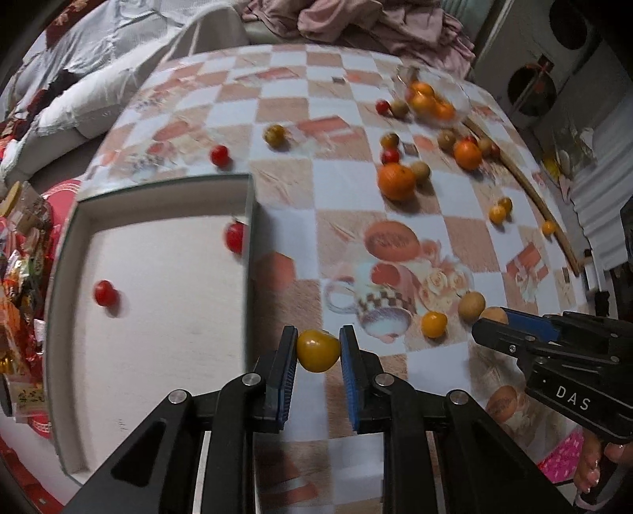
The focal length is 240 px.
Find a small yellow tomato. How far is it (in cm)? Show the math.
Location: (318, 350)
Endpoints: (318, 329), (318, 373)
Size in the image = 373 - 329 = 44 px
True size ~ 2.1 cm
Distance = focal length * true size / size in the image = 240 * 2.1 / 44 = 11.5 cm
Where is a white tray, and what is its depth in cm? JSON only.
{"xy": [157, 316], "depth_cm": 16.1}
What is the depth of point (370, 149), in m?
0.246
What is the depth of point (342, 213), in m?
0.213
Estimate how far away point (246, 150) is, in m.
0.229
